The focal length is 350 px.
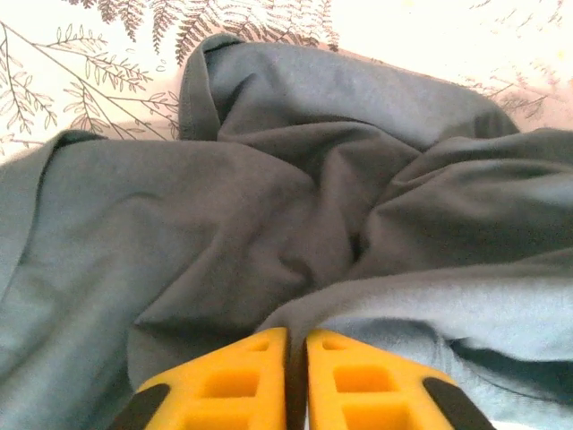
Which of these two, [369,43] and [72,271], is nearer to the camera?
[72,271]

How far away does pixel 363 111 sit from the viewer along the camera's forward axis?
0.203 meters

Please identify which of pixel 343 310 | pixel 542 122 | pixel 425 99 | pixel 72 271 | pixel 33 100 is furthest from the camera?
pixel 542 122

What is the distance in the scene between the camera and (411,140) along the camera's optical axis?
0.213 metres

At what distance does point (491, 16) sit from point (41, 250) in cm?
33.8

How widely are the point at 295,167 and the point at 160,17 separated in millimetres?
112

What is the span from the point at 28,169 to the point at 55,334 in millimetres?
70

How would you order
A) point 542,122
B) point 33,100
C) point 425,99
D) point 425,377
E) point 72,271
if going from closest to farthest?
point 425,377 → point 72,271 → point 33,100 → point 425,99 → point 542,122

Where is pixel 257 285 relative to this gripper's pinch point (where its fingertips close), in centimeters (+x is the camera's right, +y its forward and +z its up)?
(-1.6, 6.4, 0.3)

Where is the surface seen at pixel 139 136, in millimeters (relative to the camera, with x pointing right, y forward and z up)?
(-80, 186, 42)

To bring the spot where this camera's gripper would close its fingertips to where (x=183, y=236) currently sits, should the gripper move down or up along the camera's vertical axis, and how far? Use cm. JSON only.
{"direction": "up", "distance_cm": 2.5}

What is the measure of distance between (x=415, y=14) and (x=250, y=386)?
26.8cm

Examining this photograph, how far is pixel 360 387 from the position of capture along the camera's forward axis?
73 mm

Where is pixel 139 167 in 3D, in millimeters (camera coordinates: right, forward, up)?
(-67, 156, 21)

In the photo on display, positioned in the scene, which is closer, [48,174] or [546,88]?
[48,174]

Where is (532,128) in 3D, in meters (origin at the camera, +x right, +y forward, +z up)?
(0.199, 0.282, 0.071)

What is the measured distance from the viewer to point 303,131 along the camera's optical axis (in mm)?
188

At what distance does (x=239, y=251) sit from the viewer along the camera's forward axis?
15.8cm

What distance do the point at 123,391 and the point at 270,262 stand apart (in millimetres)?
84

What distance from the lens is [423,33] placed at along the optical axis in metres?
0.248

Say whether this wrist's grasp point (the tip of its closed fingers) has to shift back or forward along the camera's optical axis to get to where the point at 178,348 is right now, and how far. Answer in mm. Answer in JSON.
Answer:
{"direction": "forward", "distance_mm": 50}

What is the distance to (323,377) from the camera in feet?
0.217

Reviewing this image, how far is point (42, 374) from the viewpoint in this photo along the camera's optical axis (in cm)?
13.5

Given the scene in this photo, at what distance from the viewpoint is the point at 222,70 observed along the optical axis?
0.596 ft

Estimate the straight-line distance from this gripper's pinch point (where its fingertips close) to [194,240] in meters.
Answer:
0.077

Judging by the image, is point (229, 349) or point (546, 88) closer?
point (229, 349)

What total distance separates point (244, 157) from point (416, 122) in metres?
0.112
